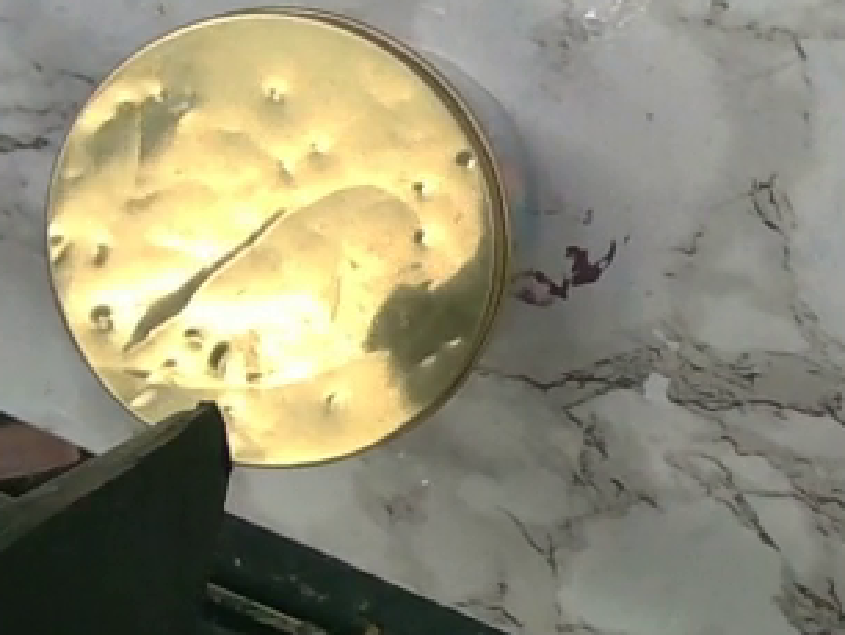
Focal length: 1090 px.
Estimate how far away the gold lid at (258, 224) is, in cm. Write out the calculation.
Physical size ≈ 8.2 cm
Endpoints: (67, 141), (490, 326)
Size in the image = √((490 − 67)² + (326 − 141)²) = 462 px
Distance from the camera = focal length × physical size ÷ size in the image = 1090 × 8.2 ÷ 462 = 19.3 cm
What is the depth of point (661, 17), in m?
0.248
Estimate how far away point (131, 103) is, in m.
0.190
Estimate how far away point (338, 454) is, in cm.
19.7
